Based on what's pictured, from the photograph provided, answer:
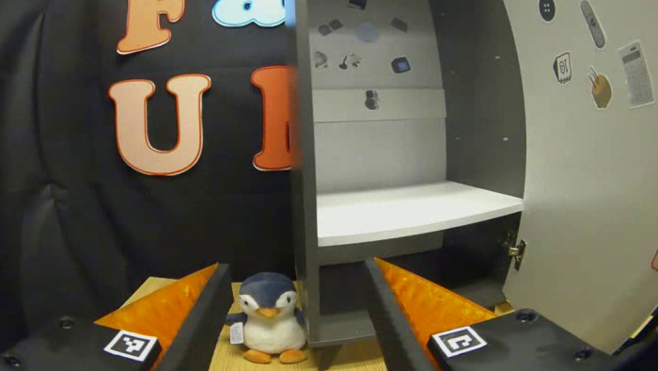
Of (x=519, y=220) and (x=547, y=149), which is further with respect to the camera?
(x=519, y=220)

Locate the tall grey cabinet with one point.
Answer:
(302, 164)

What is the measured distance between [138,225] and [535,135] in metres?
0.996

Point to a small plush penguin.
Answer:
(269, 329)

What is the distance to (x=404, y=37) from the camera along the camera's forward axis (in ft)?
2.031

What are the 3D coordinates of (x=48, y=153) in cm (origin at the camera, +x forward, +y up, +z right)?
(62.2, 5.6, -85.1)

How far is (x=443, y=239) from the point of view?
2.261ft

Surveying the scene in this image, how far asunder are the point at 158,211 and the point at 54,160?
39.8 cm

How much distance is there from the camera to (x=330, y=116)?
62.2 cm

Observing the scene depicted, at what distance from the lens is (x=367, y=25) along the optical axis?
23.68 inches

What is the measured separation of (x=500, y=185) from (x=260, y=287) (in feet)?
1.507

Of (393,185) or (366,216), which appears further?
(393,185)

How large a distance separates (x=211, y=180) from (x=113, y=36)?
61.8cm

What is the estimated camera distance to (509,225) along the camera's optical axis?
45.6cm

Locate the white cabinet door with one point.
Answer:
[595, 164]

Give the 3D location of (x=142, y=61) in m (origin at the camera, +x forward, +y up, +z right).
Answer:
(0.682, 0.390, -0.544)

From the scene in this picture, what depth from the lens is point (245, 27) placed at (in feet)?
2.386

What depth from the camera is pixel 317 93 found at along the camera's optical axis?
60.7cm

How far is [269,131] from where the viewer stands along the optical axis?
0.769 m

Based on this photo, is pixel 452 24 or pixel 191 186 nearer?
pixel 452 24
